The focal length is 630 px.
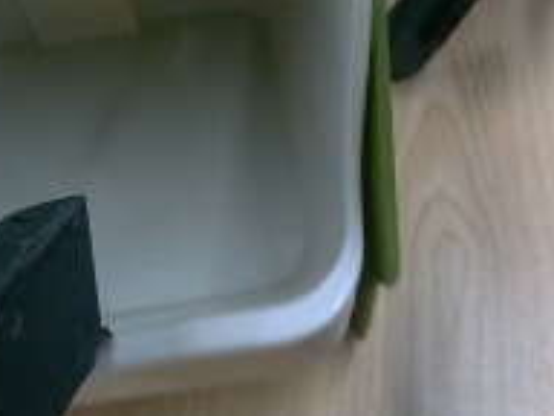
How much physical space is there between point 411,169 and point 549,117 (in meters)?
0.050

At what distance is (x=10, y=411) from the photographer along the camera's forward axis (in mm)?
75

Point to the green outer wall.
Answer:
(382, 192)

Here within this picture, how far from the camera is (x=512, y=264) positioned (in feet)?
0.572

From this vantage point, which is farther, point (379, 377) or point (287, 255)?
point (287, 255)

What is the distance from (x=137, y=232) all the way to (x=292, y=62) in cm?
7.4

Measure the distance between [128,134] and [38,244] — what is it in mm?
131

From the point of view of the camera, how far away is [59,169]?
0.208m

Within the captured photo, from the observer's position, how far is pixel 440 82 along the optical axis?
215mm

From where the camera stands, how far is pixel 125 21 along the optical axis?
237mm

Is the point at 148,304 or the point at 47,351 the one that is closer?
the point at 47,351

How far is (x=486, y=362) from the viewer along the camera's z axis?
15.9cm

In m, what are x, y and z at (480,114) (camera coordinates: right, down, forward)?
(0.067, -0.031, 0.206)

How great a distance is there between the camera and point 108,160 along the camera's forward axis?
208 millimetres

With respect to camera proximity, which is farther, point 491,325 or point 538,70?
point 538,70

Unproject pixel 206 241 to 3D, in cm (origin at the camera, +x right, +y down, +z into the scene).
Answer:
(-2.1, 1.0, 18.7)

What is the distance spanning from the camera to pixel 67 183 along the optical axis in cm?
20.4

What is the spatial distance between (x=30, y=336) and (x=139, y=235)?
110 millimetres
